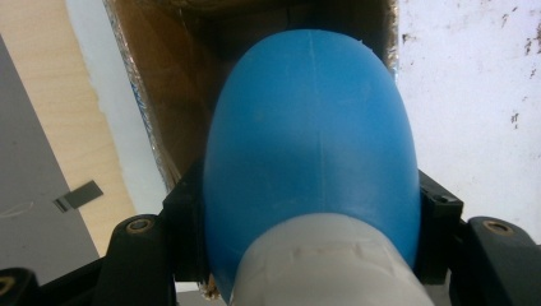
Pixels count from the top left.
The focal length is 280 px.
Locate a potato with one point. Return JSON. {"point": null}
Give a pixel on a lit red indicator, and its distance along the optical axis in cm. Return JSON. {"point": null, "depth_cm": null}
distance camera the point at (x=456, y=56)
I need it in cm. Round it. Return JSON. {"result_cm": 26}
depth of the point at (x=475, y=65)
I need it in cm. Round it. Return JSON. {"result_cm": 26}
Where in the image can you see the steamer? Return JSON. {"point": null}
